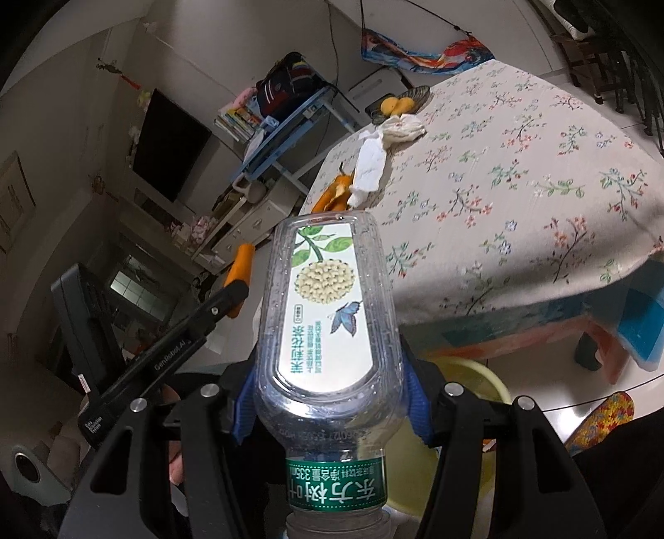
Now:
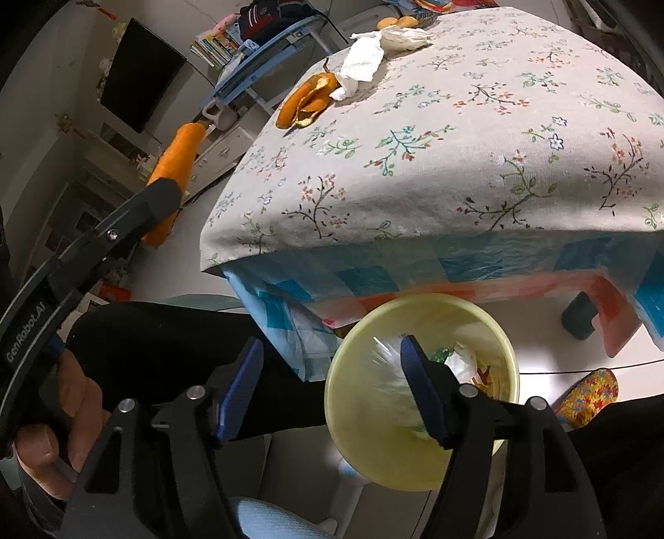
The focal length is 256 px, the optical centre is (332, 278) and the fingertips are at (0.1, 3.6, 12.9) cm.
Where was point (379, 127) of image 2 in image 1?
[384, 241]
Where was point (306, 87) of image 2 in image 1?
[328, 195]
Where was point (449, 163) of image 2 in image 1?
[428, 278]
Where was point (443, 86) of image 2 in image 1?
[432, 194]
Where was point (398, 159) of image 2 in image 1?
[396, 275]
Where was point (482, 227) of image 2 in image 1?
[460, 314]
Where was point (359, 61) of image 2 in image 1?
[367, 169]
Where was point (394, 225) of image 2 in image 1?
[399, 319]
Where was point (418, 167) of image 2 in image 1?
[409, 282]
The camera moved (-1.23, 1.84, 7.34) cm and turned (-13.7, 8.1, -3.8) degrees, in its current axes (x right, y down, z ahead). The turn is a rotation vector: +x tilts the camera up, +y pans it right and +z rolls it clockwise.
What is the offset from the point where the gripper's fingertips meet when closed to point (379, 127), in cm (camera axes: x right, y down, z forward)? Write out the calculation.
Same point in image 1: (384, 241)
Lens distortion: too large to triangulate
Depth by eye ≈ 15.7 cm
Right of the camera ≈ 3.4 cm
Down from the camera ≈ -10.8 cm
Offset = (right, down, depth) − fingertips = (3.4, -10.8, 15.7) − (0.1, 3.6, 12.9) = (3.3, -14.4, 2.8) cm
Would closing now pinch that exact spot? no
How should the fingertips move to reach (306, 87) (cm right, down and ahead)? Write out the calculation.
Same point in image 1: (328, 195)
Lens distortion: too large to triangulate
Depth by eye ≈ 21.9 cm
Right of the camera ≈ -2.7 cm
Down from the camera ≈ -20.8 cm
Offset = (right, down, depth) − fingertips = (-2.7, -20.8, 21.9) − (0.1, 3.6, 12.9) = (-2.8, -24.4, 9.0) cm
Would closing now pinch that exact spot? no
